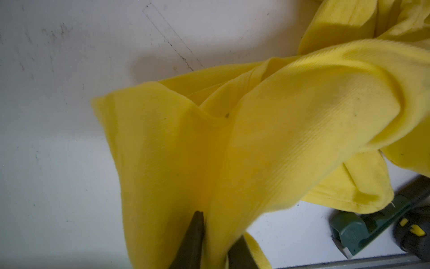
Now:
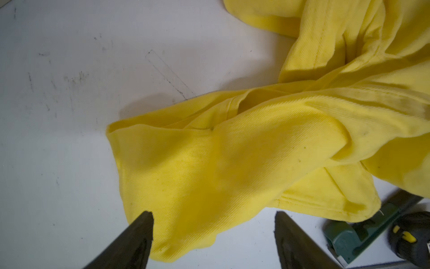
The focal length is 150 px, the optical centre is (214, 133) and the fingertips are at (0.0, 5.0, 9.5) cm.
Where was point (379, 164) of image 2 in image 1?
[402, 151]
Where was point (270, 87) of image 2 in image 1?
[290, 58]
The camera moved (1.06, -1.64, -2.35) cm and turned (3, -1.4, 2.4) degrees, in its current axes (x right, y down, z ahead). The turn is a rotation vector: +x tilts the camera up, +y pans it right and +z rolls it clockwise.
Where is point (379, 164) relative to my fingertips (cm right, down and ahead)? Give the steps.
In image 1: (402, 151)
Lens distortion: small
With the camera's turn undone = (402, 151) rotated by (-3, 1.4, -2.4) degrees = (414, 151)
Shift in x = 414 - 379 = 35 px
Pixels from centre = 414 - 214 = 200 px
Depth = (focal length * move right - pixels from centre * move ahead) / shift = (150 * 1.06 - 200 * (-2.35)) / 35 = (159 - (-470)) / 35 = 629 / 35 = 18.0 cm
Right of the camera ≈ 19.8 cm
Down from the camera ≈ 3.5 cm
From the fingertips = (right, down, depth) - fingertips = (19.8, 3.5, 18.0) - (0.0, 5.0, 9.5) = (19.8, -1.5, 8.5) cm
Would closing now pinch that exact spot? no
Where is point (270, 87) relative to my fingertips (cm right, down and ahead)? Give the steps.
In image 1: (290, 58)
Lens distortion: small
With the camera's turn undone = (290, 58) rotated by (-3, 1.4, -2.4) degrees = (290, 64)
Shift in y = 64 - 87 = -23 px
Pixels from centre = 64 - 133 = -69 px
Depth = (focal length * move down - pixels from centre * move ahead) / shift = (150 * (-1.64) - (-69) * (-2.35)) / (-23) = (-246 - 162.15) / (-23) = -408.15 / (-23) = 17.7 cm
Right of the camera ≈ 6.6 cm
Down from the camera ≈ -5.1 cm
From the fingertips = (right, down, depth) - fingertips = (6.6, -5.1, 17.7) - (0.0, 5.0, 9.5) = (6.6, -10.1, 8.2) cm
Would closing now pinch that exact spot? no
